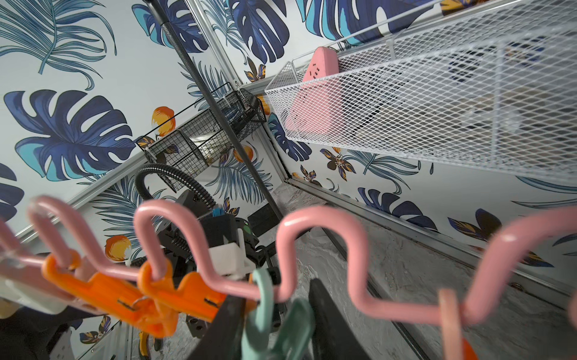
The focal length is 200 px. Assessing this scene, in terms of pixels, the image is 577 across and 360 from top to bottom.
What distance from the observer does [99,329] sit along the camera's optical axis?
0.670 metres

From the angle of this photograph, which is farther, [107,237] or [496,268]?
[107,237]

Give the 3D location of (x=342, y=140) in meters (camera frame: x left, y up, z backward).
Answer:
(-0.094, 0.050, -0.303)

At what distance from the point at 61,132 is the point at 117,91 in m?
0.167

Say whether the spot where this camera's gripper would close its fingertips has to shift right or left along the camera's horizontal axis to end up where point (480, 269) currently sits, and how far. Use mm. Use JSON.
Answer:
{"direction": "right", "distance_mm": 69}

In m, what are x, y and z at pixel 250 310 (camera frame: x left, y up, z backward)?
(0.011, -0.047, -0.075)

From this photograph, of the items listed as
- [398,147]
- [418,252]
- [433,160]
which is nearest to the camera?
[433,160]

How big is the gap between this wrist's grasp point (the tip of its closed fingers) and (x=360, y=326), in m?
0.398

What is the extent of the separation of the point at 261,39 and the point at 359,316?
62.8 centimetres

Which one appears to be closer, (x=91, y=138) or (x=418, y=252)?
(x=418, y=252)

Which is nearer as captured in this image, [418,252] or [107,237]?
[418,252]

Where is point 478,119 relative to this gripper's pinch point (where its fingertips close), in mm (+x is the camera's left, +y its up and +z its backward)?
(-185, 100, -92)

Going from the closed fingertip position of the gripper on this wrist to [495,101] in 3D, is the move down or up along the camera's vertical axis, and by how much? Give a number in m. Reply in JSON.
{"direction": "up", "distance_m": 0.103}

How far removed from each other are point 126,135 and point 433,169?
788 mm

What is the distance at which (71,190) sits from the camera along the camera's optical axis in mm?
560

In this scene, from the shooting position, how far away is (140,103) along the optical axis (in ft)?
1.979

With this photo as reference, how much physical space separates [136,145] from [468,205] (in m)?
0.838

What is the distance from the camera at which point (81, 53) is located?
51.6cm

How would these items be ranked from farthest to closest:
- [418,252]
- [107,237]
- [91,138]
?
[107,237], [91,138], [418,252]

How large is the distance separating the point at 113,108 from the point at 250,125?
0.391 metres

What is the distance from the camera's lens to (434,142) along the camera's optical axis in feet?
0.689

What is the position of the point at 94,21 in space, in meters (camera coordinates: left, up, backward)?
(0.476, 0.373, -0.517)

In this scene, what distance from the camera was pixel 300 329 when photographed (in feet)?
0.253

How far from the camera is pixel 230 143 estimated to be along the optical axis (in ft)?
2.103

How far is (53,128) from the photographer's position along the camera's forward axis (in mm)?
516

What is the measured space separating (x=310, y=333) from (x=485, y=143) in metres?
0.209

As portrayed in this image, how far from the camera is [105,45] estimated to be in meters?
0.538
